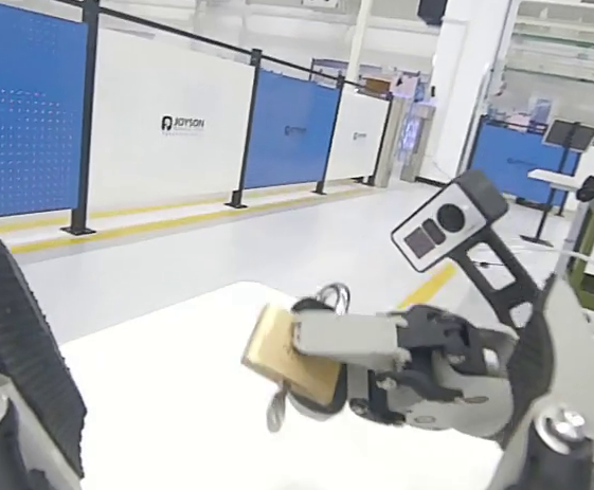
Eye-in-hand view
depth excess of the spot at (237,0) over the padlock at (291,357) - 6.99 m
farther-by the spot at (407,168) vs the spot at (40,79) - 3.89 m
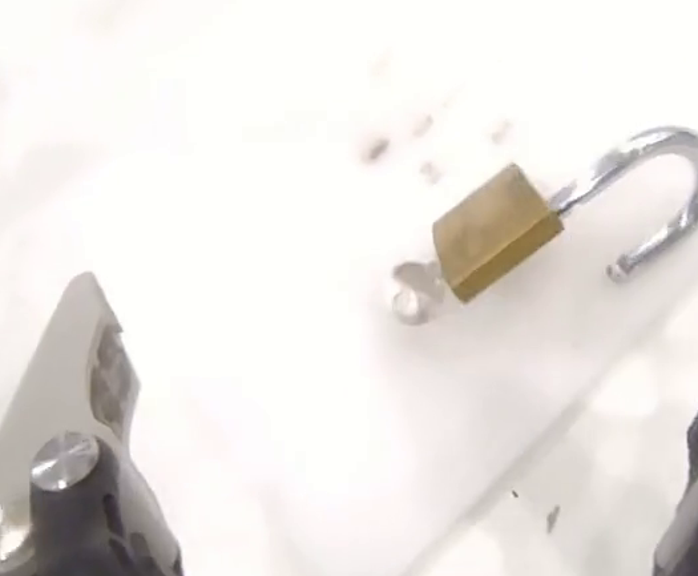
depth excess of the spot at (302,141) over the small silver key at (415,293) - 0.04 m
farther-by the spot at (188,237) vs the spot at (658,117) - 0.08 m
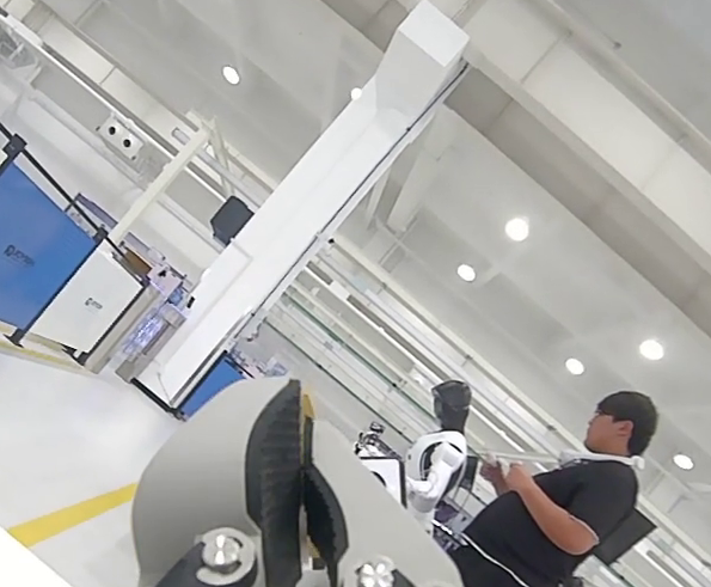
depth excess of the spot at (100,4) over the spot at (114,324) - 1.13 m
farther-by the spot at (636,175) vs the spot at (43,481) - 1.65 m
